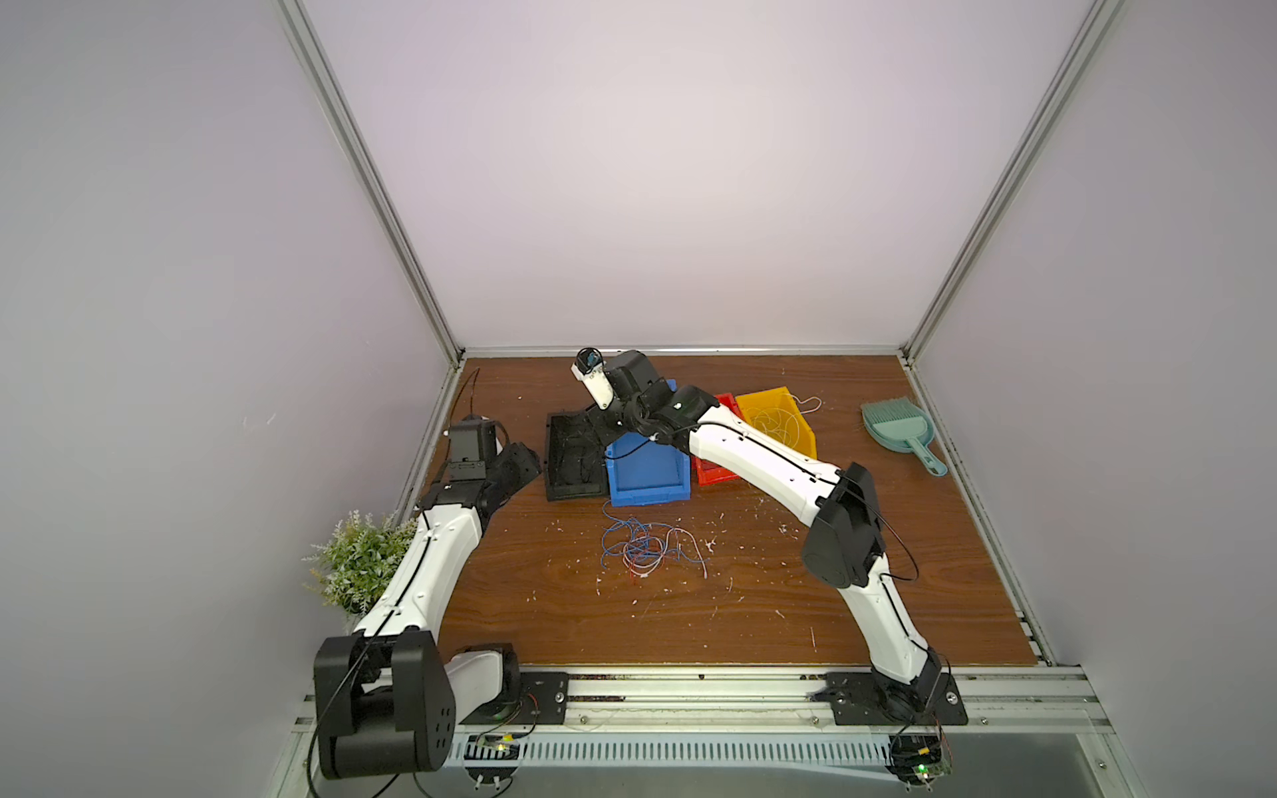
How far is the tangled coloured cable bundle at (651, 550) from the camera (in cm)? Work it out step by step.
True size ≈ 10.2 cm
Edges: (642, 576), (660, 523)
Size in pixels = √((660 − 642)² + (576 − 523)²) = 56 px
Focal length ≈ 480 px
Depth = focal length × true size / size in pixels = 480 × 10.2 / 56 = 87.4 cm
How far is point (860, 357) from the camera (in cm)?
123.6
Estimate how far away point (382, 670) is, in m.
0.443
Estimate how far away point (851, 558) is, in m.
0.541
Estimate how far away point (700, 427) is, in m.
0.605
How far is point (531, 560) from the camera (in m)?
0.899
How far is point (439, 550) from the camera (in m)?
0.518
